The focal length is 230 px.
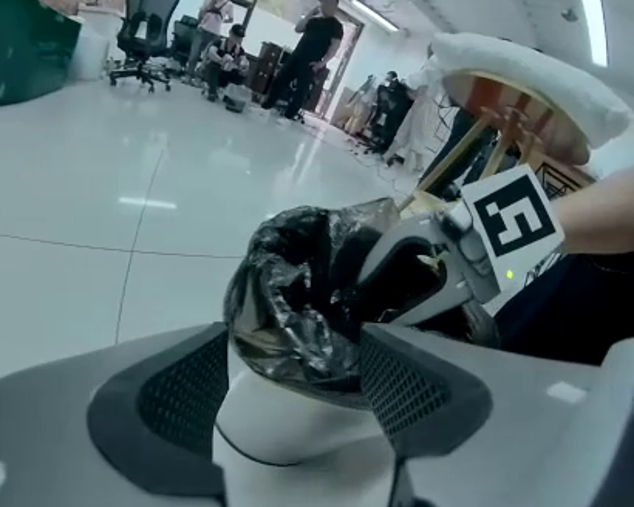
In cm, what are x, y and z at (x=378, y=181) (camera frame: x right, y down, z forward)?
(56.8, -64.4, 204.7)

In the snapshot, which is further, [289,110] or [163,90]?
[289,110]

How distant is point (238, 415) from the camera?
333mm

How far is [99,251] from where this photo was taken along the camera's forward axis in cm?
39.4

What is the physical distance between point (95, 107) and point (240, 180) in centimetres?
116.0

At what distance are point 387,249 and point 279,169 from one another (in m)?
1.136

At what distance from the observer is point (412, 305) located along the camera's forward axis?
0.240 meters

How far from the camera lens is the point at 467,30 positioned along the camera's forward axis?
261.6 centimetres

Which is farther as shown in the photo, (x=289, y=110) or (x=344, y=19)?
(x=344, y=19)

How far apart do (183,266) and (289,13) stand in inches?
214.11

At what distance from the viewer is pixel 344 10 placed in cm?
341.4

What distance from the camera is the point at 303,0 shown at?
3.020m

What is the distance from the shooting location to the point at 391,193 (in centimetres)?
190.1

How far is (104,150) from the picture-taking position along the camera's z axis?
2.109 feet

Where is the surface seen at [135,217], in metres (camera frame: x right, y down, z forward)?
(-0.488, -0.084, 0.516)

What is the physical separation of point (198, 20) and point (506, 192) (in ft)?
14.461

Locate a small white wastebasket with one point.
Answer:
(285, 438)
